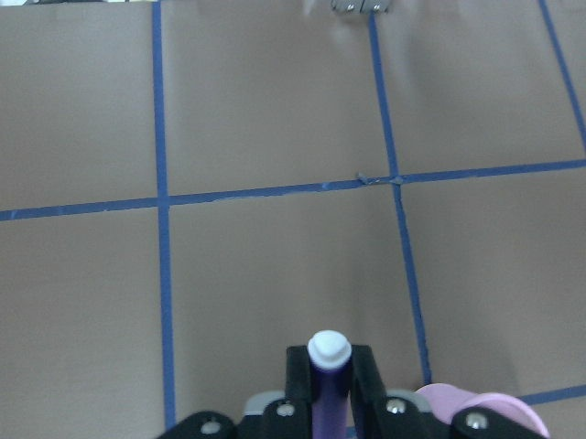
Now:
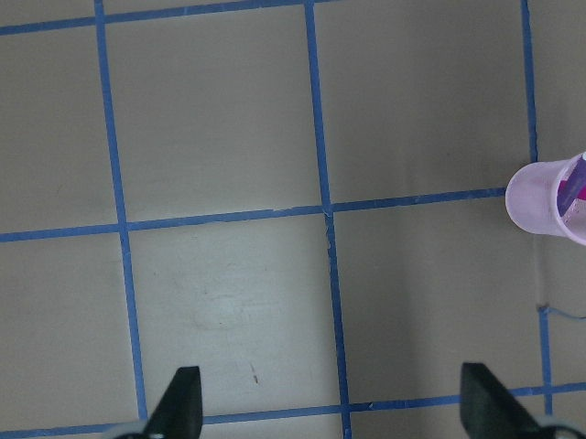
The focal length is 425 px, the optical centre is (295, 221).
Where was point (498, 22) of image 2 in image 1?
[373, 224]
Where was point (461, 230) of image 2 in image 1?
out of view
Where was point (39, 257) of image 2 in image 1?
out of view
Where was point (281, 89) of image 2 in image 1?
[125, 304]
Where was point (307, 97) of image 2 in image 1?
[156, 313]
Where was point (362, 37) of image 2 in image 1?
[224, 242]
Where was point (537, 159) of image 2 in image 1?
[433, 378]
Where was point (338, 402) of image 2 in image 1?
out of view
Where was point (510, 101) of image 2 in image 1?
[395, 309]
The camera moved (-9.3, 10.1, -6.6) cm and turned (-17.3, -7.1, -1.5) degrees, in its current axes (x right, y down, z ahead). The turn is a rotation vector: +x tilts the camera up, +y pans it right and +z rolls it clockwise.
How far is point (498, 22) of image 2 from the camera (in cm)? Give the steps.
Match in image 1: (373, 224)
Lens distortion: small
Corrected for the turn = (373, 224) rotated by (17.3, 7.1, 1.5) degrees = (436, 93)
Shift in y = 93 - 22 = 71 px
Pixels from centre = 93 - 221 = -128 px
Depth = (focal length * move down - pixels from centre * move ahead) / shift = (425 * 10.1 - (-128) * (-6.6)) / 71 = (4292.5 - 844.8) / 71 = 3447.7 / 71 = 48.6 cm
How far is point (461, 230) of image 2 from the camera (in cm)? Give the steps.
Match in image 1: out of view, so can't triangulate
Depth ≈ 49.2 cm
